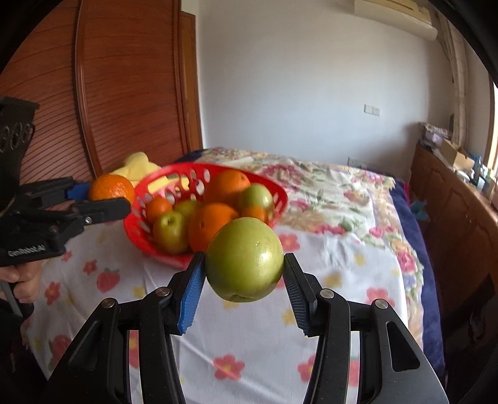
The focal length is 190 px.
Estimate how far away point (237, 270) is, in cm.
9.3
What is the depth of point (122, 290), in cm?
22.3
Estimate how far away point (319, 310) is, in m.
0.067
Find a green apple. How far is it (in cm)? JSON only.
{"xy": [244, 258], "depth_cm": 9.5}
